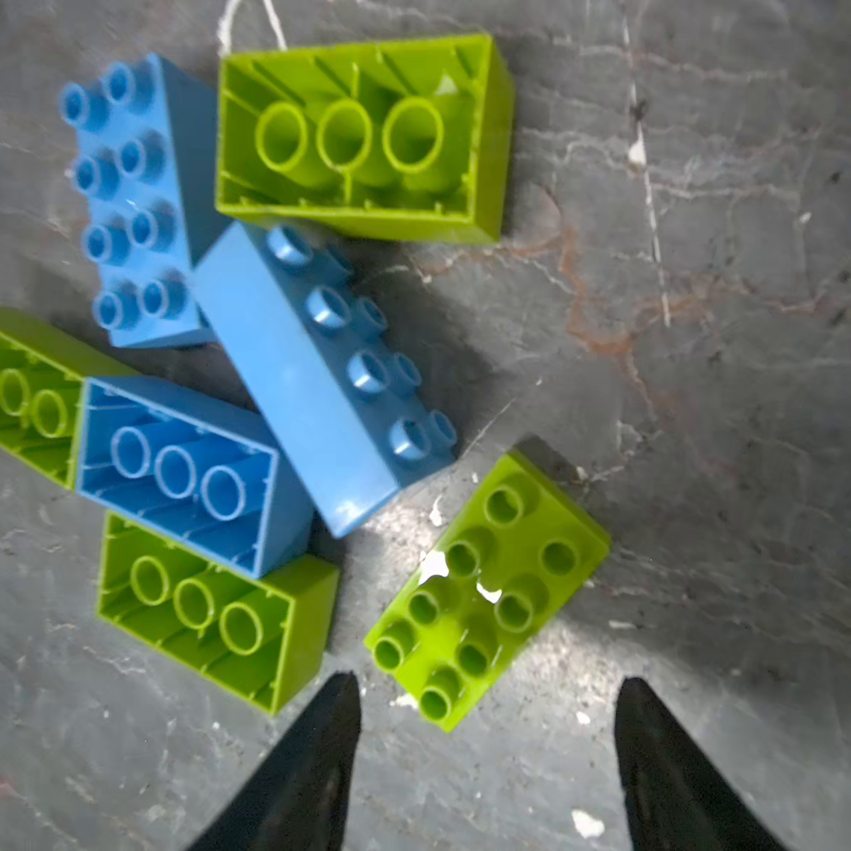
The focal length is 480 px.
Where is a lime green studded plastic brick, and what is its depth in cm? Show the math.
Location: (520, 551)
Edges: (433, 550), (531, 638)
Apparent size = √((531 - 433)² + (638 - 550)²) = 132 px
Actual size ≈ 3.0 cm
Depth = focal length × actual size / apparent size = 480 × 3.0 / 132 = 10.9 cm
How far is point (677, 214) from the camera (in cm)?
10.3
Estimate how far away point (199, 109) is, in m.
0.126
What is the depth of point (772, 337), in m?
0.100
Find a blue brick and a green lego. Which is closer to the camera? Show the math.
Blue brick: pixel (330, 385), depth ≈ 9.6 cm
Green lego: pixel (245, 630), depth ≈ 12.6 cm
Compare the depths: 9.6 < 12.6
Closer to the camera: blue brick
